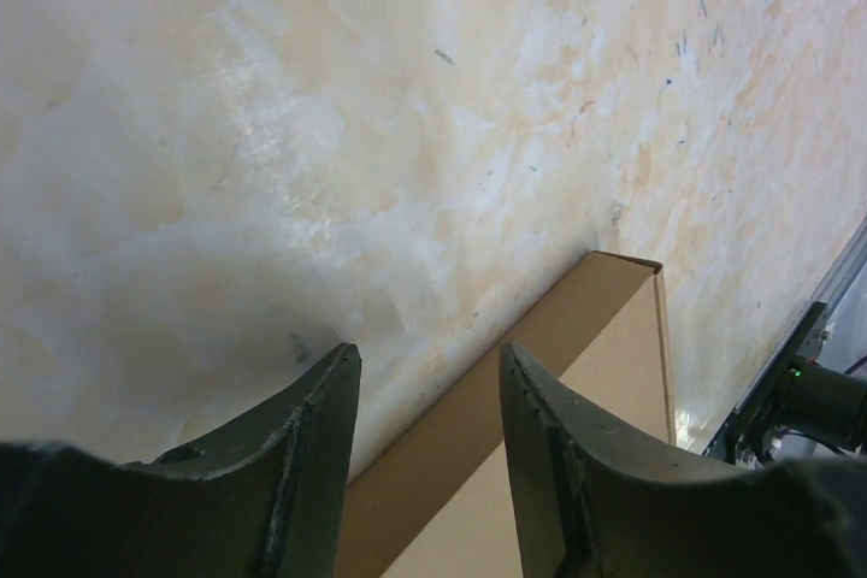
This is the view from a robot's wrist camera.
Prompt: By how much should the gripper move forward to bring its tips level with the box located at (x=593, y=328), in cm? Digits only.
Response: 3

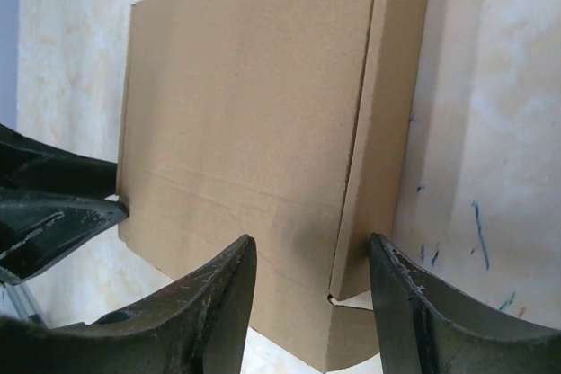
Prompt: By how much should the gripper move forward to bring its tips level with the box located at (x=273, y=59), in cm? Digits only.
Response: 7

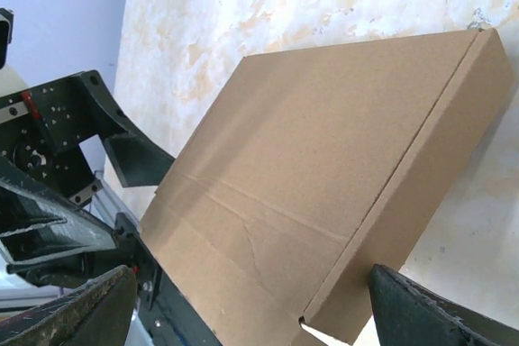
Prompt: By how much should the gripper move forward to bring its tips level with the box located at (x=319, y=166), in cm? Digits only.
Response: 5

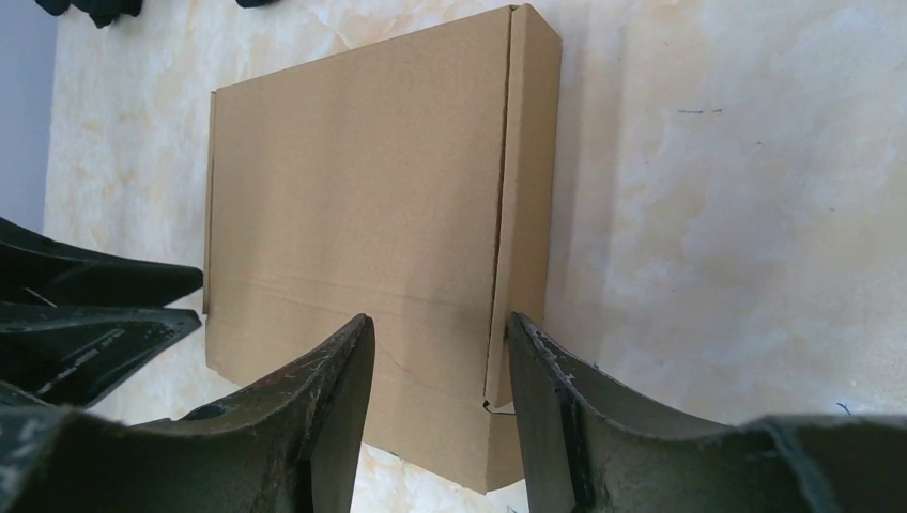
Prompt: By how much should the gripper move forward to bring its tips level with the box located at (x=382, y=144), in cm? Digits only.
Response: 7

